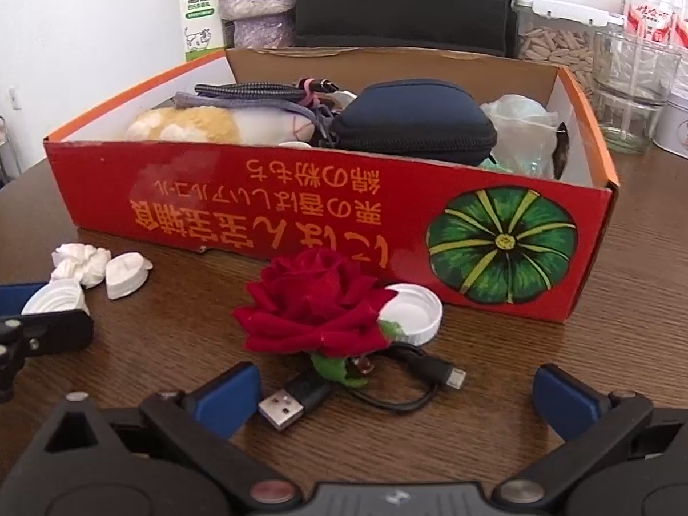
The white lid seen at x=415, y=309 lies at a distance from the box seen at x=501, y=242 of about 0.05 metres.
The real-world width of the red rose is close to 0.05 metres.
